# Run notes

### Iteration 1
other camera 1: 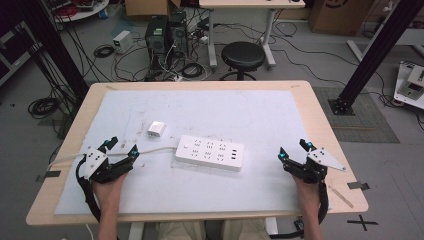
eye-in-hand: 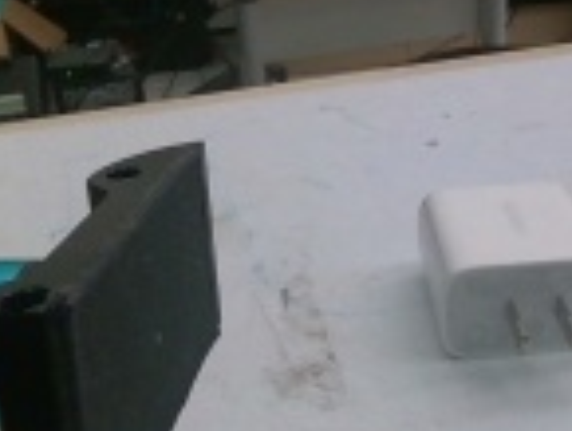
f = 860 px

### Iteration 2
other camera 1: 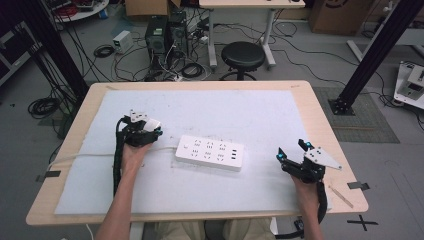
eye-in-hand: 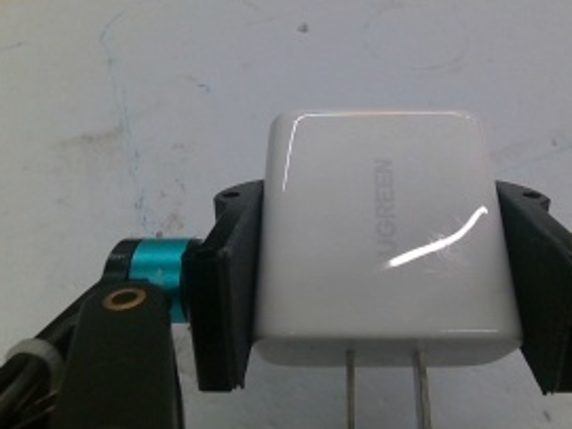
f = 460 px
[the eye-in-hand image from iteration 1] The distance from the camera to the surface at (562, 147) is 0.341 m.
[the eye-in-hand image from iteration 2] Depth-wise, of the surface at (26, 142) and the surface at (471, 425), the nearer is the surface at (471, 425).
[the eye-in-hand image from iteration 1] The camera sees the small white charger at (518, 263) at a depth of 0.207 m.
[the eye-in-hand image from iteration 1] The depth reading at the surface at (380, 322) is 0.242 m.
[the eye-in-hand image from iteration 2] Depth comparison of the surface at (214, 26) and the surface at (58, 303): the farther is the surface at (214, 26).
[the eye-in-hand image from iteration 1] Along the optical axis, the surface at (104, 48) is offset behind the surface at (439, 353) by 1.563 m.
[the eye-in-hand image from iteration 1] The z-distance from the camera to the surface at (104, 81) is 1.672 m.
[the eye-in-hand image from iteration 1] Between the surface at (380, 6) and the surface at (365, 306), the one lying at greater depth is the surface at (380, 6).
